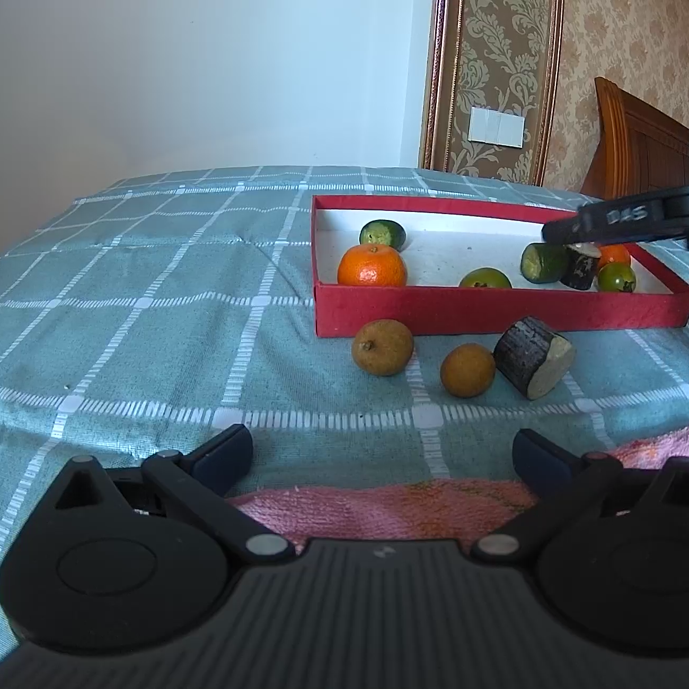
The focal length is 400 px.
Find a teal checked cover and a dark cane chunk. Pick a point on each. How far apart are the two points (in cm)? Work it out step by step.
Teal checked cover: at (128, 317), depth ≈ 22.2 cm
Dark cane chunk: at (534, 356), depth ≈ 17.8 cm
Offset across the image ≈ 24.1 cm
Depth offset = 22.2 − 17.8 = 4.4 cm
Straight-line distance = √(offset across the image² + depth offset²) = √(24.1² + 4.4²) = 24.5 cm
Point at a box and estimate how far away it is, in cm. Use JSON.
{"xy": [500, 313], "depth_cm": 22.7}
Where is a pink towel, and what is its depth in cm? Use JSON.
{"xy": [394, 503], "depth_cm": 12.2}
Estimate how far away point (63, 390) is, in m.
0.16
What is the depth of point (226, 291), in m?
0.26
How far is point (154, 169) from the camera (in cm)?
72.2
